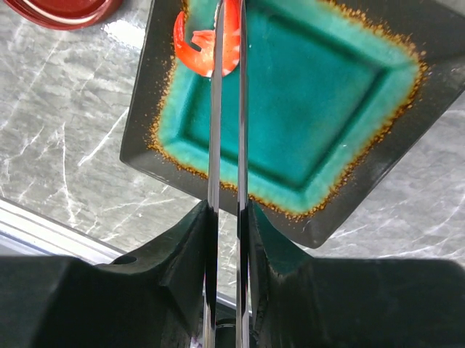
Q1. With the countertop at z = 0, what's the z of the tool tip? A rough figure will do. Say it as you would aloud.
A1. Twelve centimetres.

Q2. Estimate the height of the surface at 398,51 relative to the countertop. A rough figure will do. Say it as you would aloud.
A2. Two centimetres.

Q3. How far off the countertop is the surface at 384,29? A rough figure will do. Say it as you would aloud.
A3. Two centimetres.

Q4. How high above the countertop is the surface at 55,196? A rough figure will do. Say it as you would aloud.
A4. Zero centimetres.

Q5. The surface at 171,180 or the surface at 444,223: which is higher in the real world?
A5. The surface at 171,180.

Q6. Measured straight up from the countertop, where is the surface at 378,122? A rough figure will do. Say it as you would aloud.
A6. Two centimetres.

